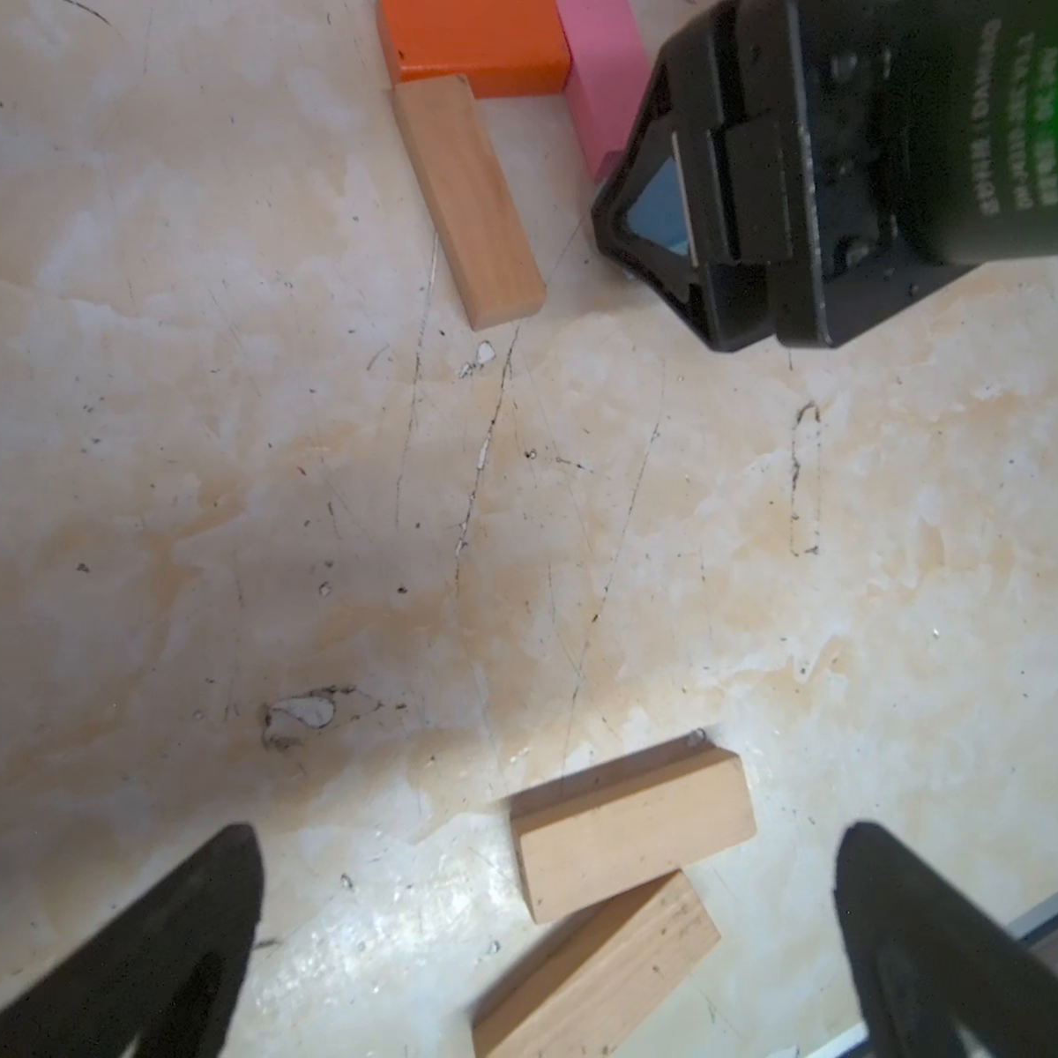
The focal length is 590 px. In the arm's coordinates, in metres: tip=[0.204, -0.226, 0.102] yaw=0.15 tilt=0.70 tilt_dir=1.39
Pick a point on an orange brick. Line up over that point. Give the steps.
Orange brick: at (499, 41)
Where the gripper would land: (468, 755)
Gap right in the picture ≈ 0.003 m
Gap up in the picture ≈ 0.219 m
Picture right, in the arm's axes = (cos(yaw), sin(yaw)) = (cos(0.15), sin(0.15)) = (0.989, 0.149)
Picture up, in the arm's axes = (-sin(yaw), cos(yaw)) = (-0.149, 0.989)
Move = gap right · picture right + gap up · picture up = 0.003 · (0.989, 0.149) + 0.219 · (-0.149, 0.989) = (-0.030, 0.217) m
Goal = tip + move = (0.204, -0.226) + (-0.030, 0.217) = (0.174, -0.009) m
Length of the move = √((-0.030)² + 0.217²) = 0.219 m
Already lined up (within 0.02 m)? 0.219 ≥ 0.02, so no
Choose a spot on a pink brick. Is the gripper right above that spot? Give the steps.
Pink brick: at (611, 60)
Where the gripper would land: (468, 755)
Gap right in the picture ≈ 0.043 m
Gap up in the picture ≈ 0.222 m
Picture right, in the arm's axes = (cos(yaw), sin(yaw)) = (cos(0.15), sin(0.15)) = (0.989, 0.149)
Picture up, in the arm's axes = (-sin(yaw), cos(yaw)) = (-0.149, 0.989)
Move = gap right · picture right + gap up · picture up = 0.043 · (0.989, 0.149) + 0.222 · (-0.149, 0.989) = (0.009, 0.226) m
Goal = tip + move = (0.204, -0.226) + (0.009, 0.226) = (0.213, 0.000) m
Length of the move = √(0.009² + 0.226²) = 0.226 m
Lined up (within 0.02 m)? 0.226 ≥ 0.02, so no
